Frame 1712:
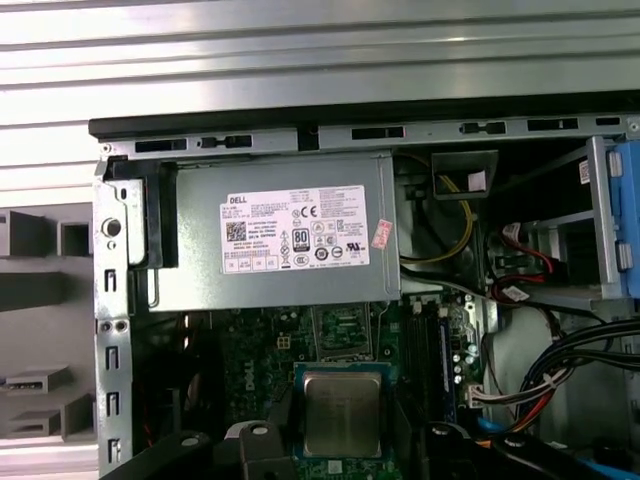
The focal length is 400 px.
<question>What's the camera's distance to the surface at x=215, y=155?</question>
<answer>Estimated at 0.204 m.</answer>
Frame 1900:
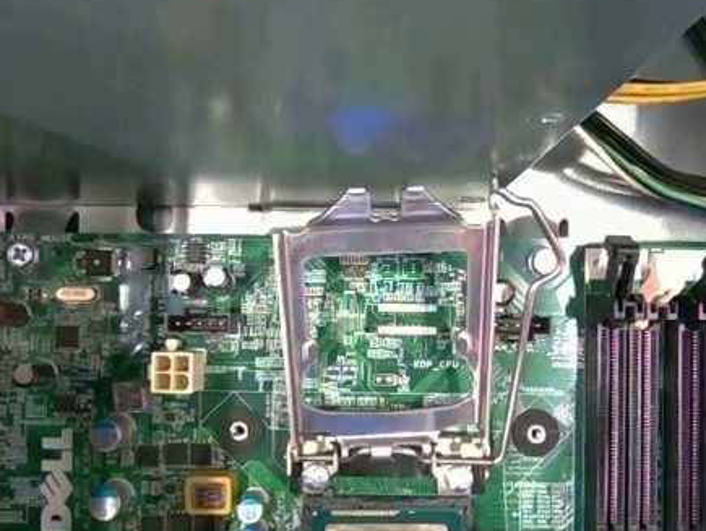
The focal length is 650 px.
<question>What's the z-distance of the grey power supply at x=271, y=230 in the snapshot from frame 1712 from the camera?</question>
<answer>I'd estimate 0.211 m.</answer>
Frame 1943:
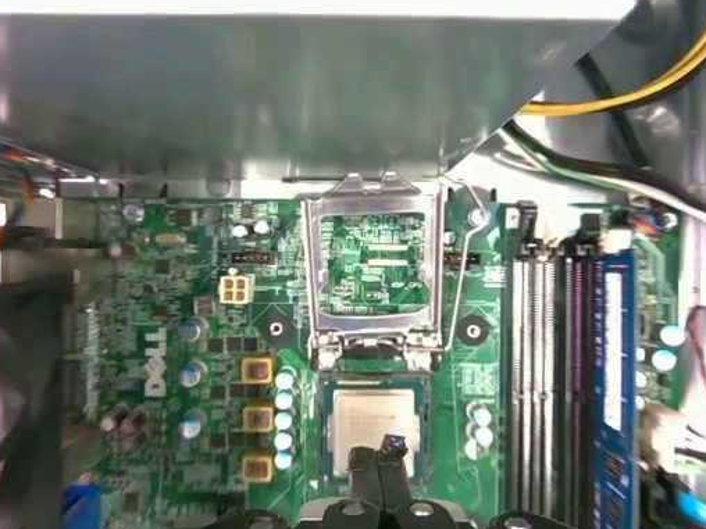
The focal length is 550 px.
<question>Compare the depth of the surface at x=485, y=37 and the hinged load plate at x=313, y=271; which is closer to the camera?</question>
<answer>It's the surface at x=485, y=37.</answer>
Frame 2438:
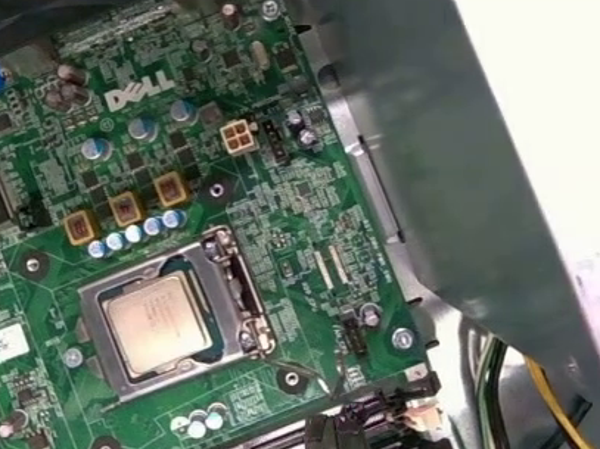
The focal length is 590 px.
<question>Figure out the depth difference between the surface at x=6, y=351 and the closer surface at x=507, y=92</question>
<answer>Approximately 0.145 m.</answer>
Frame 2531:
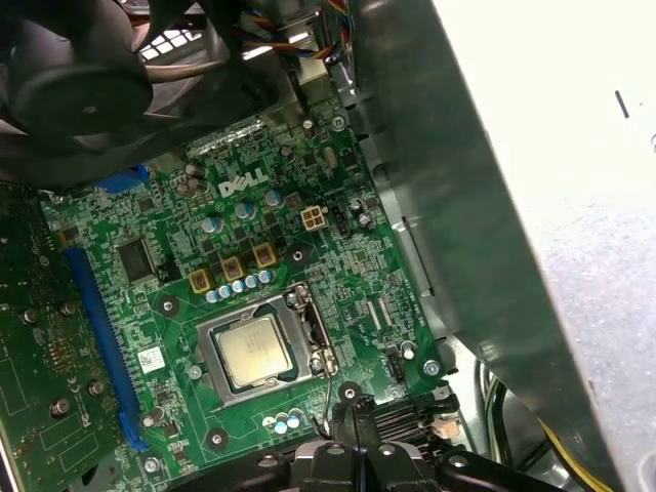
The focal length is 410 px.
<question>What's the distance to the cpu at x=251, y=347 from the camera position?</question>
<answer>Approximately 0.206 m.</answer>
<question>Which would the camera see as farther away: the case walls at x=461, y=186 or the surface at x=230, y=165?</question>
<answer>the surface at x=230, y=165</answer>
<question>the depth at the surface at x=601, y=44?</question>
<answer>It's roughly 0.063 m from the lens.</answer>
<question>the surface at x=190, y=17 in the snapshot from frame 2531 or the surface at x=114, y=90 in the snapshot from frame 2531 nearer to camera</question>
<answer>The surface at x=114, y=90 in the snapshot from frame 2531 is closer to the camera.</answer>
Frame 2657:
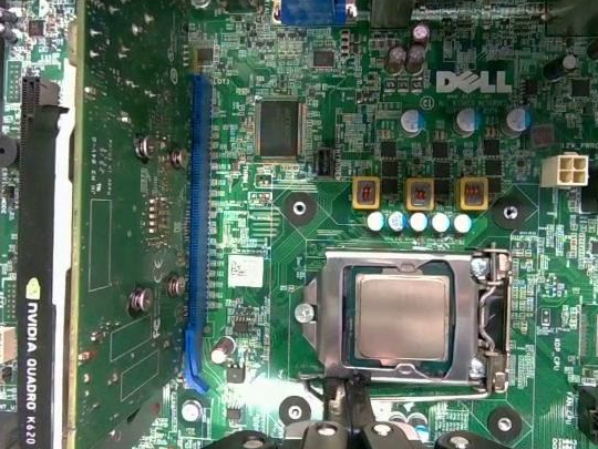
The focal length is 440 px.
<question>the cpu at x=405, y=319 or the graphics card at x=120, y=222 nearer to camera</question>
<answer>That would be the graphics card.</answer>
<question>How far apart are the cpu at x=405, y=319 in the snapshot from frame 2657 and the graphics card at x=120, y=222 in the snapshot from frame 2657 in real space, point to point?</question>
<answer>Somewhere around 0.098 m.</answer>
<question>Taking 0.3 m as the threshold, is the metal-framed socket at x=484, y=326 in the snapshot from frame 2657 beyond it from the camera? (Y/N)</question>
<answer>N</answer>
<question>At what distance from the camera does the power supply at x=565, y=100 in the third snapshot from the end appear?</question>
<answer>That's 0.075 m.</answer>
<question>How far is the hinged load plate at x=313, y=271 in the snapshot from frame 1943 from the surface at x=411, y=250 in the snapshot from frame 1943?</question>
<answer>I'd say 0.041 m.</answer>
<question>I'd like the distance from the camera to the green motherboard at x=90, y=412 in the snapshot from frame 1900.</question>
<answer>0.159 m, roughly.</answer>
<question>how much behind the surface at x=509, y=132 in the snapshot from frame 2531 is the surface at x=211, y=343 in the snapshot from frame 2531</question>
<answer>Something like 0.146 m.</answer>
